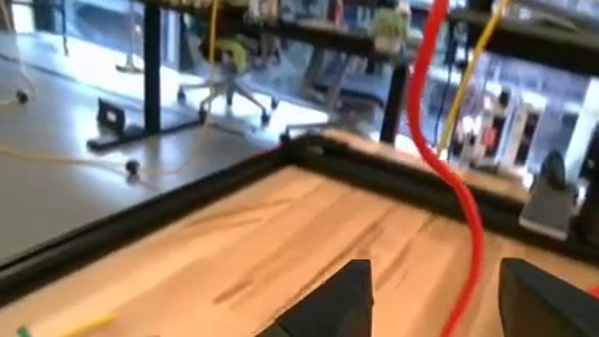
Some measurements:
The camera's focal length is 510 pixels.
distance camera the surface at [151, 277]
Measure in m. Leave out the unit. 0.39
What is the distance between the camera and the surface at [546, 188]? Measure in m. Leave out the unit. 0.60
From the viewpoint of this shot, is the surface at [111, 36] under 3 meters away? No
Estimate the camera's range to the surface at [573, 230]. Measure in m. Leave out the unit. 0.49
distance from the surface at [151, 277] to the surface at [111, 36]? Measure in m. Leave out the unit. 4.26
